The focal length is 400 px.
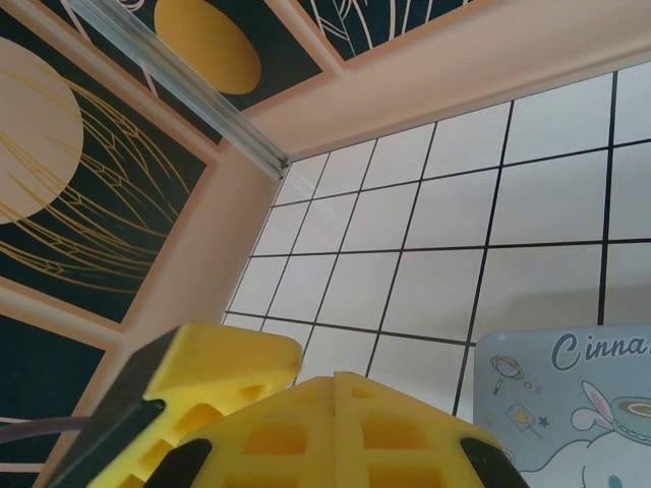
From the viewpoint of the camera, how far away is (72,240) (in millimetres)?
570

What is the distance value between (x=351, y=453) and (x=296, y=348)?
54 mm

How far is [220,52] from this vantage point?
2.019 feet

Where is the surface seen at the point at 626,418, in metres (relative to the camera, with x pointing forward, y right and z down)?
(0.207, 0.156, 0.088)

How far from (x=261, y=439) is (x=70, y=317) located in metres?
0.606

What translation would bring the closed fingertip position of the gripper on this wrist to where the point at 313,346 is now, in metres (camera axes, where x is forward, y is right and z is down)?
(0.389, -0.016, 0.083)

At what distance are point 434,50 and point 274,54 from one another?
23.2 cm

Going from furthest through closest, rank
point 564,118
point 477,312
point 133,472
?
point 564,118
point 477,312
point 133,472

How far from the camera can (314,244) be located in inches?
22.85

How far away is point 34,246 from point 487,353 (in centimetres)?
57.5

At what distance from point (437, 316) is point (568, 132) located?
0.228 m

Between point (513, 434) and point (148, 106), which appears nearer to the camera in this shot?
point (513, 434)

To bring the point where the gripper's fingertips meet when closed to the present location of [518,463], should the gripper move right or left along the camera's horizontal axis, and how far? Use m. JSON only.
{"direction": "right", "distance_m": 0.109}

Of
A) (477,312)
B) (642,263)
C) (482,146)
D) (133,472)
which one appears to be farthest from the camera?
(482,146)

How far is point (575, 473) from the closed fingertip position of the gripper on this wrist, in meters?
0.194

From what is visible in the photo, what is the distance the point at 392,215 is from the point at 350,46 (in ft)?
0.761

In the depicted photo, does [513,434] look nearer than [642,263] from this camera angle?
Yes

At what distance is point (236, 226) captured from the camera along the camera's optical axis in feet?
2.490

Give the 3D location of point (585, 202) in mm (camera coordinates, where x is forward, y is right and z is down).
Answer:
(355, 232, -41)

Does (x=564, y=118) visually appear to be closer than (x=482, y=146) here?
Yes

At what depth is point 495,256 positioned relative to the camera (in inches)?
15.18

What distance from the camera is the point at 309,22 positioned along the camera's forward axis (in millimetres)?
518

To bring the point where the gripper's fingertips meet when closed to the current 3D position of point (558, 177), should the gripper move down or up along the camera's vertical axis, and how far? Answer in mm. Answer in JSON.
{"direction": "up", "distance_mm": 103}

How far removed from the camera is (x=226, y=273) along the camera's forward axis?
0.713m

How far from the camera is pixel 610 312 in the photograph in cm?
30.1

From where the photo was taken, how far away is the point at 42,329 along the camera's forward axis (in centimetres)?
53.9

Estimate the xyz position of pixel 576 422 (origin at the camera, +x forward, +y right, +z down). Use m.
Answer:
(0.219, 0.139, 0.096)
